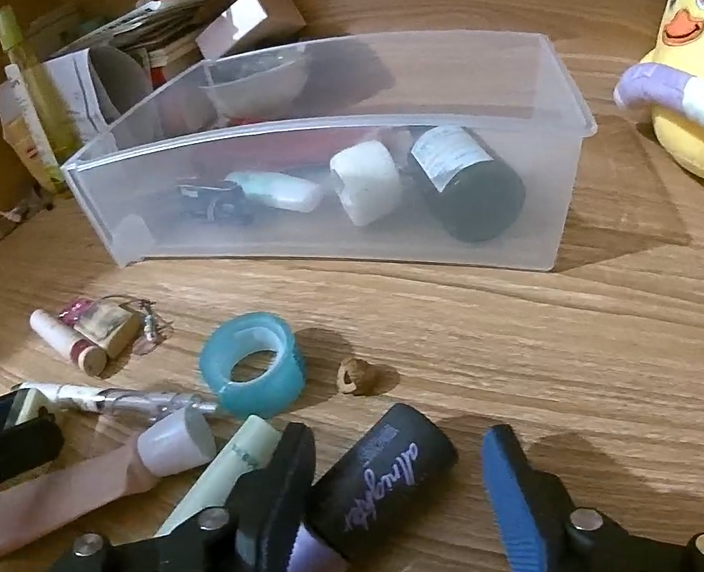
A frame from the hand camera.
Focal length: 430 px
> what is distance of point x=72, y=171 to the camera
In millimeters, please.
200 millimeters
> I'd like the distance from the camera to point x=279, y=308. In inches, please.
7.8 inches
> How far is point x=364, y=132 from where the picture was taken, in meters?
0.155 meters
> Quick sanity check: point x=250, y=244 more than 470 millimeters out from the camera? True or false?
False
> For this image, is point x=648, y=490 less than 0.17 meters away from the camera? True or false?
True
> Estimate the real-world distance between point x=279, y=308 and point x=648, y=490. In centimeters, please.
16.8 centimeters
